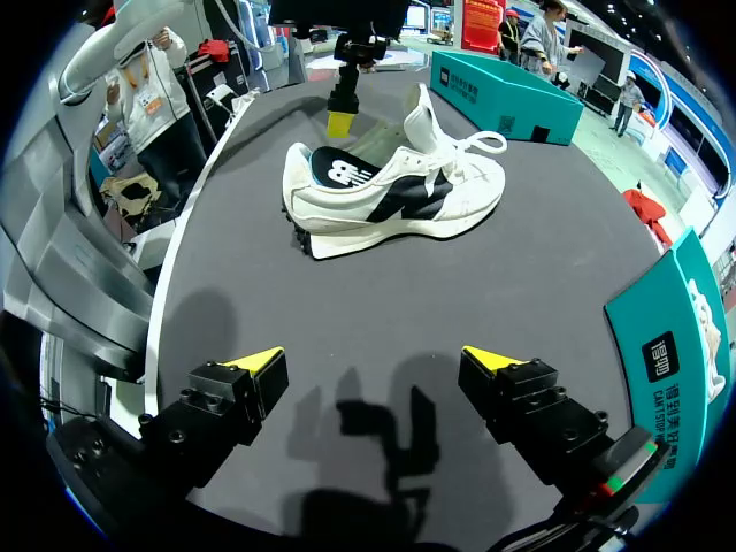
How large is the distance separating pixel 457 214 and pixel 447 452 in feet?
0.831

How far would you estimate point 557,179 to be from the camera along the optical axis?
1.173 feet

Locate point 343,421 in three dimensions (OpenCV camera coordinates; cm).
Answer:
(-2.5, 14.3, 19.0)

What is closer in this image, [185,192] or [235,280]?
[235,280]

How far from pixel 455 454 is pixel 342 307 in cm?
19.0

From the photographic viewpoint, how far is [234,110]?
4.748ft

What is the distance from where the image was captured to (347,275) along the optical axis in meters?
0.272

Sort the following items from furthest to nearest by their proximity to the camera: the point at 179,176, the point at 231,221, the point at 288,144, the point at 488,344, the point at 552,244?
the point at 179,176 → the point at 288,144 → the point at 231,221 → the point at 552,244 → the point at 488,344

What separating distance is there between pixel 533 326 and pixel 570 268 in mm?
122

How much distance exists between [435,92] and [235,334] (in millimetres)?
792

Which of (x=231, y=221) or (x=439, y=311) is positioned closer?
(x=439, y=311)

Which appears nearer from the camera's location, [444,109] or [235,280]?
[235,280]

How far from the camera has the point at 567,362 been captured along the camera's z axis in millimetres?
192

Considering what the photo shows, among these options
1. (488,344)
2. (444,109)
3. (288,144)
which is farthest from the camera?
(444,109)

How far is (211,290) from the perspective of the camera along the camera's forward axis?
0.272m

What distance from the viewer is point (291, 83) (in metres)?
2.905

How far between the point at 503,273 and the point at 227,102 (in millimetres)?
2219

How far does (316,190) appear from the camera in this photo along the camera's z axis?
0.216 metres

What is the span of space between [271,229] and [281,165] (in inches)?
6.48

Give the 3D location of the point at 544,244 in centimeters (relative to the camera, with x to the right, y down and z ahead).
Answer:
(24.5, -3.0, 27.9)

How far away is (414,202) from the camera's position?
24.7 cm

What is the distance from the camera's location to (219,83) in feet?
4.376

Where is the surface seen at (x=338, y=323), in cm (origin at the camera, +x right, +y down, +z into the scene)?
(-3.2, 5.9, 24.2)
